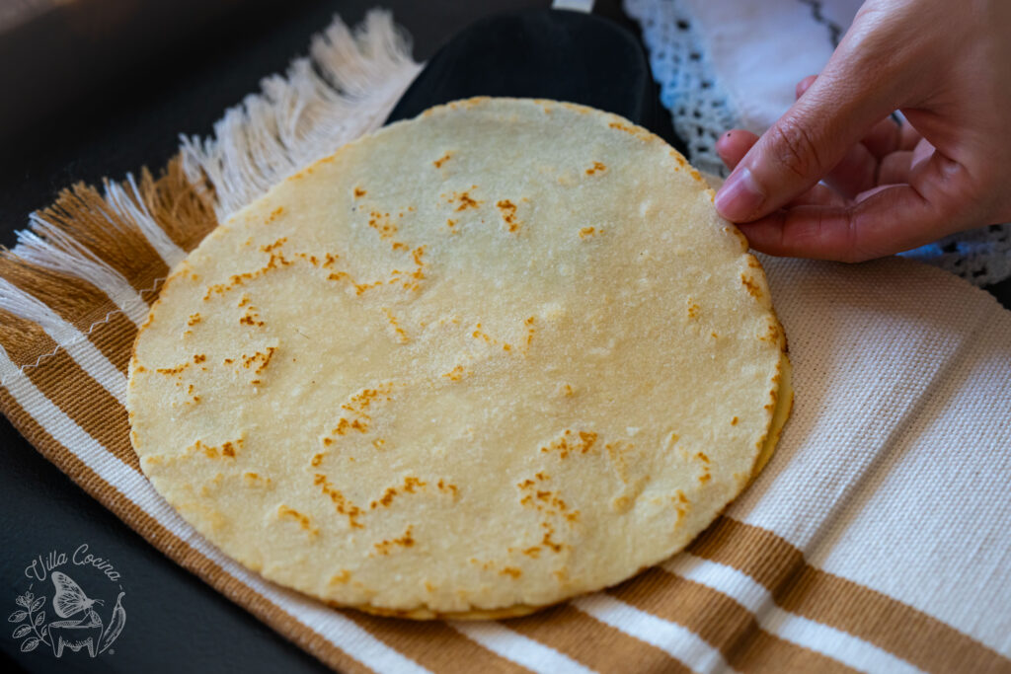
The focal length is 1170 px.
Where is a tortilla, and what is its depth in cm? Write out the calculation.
Location: (461, 367)
Endpoints: (132, 427), (769, 306)
Size in pixels = √((769 - 132)² + (427 - 306)²) = 648 px
Physical size ≈ 15.5 cm
Distance from the camera = focal length · physical size / size in pixels = 1170 · 15.5 / 648 = 28.0 cm
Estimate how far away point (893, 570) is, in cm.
25.6
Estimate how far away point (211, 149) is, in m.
0.359
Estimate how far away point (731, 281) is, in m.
0.285
